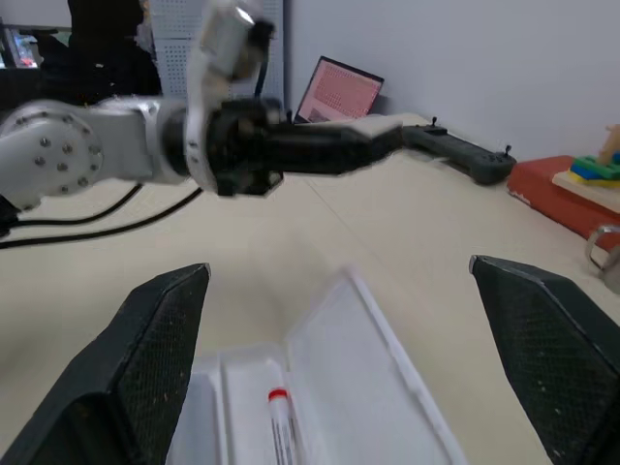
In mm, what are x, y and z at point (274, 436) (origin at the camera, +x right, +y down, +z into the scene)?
(-22, 142, 265)

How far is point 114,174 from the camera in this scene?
0.27m

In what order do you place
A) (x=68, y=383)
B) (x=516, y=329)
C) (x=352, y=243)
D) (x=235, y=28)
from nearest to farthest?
1. (x=68, y=383)
2. (x=516, y=329)
3. (x=235, y=28)
4. (x=352, y=243)

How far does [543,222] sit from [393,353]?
0.44m

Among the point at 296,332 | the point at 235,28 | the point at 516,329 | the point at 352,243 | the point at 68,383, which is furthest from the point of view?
the point at 352,243

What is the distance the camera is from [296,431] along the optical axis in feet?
0.88

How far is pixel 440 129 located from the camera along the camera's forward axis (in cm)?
77.9

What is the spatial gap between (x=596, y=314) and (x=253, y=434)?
0.25m

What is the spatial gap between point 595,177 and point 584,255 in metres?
0.12

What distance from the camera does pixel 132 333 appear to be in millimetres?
65

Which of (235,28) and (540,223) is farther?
(540,223)

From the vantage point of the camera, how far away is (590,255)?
1.433 feet

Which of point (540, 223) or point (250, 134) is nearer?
point (250, 134)

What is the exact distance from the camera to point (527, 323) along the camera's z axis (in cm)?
7.7

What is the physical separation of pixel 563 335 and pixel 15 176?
280 millimetres

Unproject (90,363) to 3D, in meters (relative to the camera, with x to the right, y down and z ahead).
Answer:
(-0.034, 0.021, 0.060)

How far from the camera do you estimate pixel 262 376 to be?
30.5cm

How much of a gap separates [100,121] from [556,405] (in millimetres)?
276

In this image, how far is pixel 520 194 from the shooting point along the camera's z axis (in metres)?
0.60

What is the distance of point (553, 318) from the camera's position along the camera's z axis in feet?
0.23

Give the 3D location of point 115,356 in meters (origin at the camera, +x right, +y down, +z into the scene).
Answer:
(-0.030, 0.020, 0.060)

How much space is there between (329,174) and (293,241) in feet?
0.75

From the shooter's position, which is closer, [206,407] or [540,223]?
[206,407]
